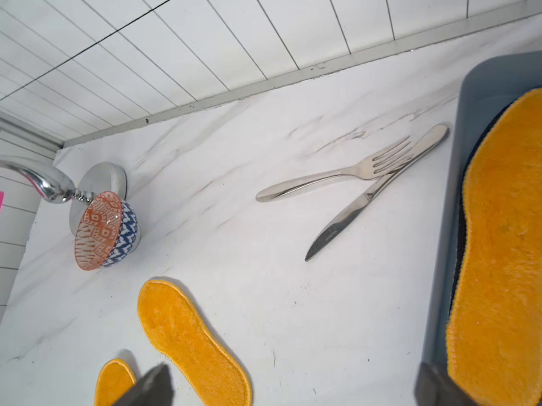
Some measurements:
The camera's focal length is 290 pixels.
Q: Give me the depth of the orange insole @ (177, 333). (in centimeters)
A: Approx. 37.0 cm
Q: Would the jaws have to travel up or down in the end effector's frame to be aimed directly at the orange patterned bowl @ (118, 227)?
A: Down
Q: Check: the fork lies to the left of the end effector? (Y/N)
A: N
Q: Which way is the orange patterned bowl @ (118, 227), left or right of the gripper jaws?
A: Left
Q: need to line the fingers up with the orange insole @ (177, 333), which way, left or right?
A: Left
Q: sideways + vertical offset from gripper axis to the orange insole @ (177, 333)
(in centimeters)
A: Left by 15.5 cm and down by 20.1 cm
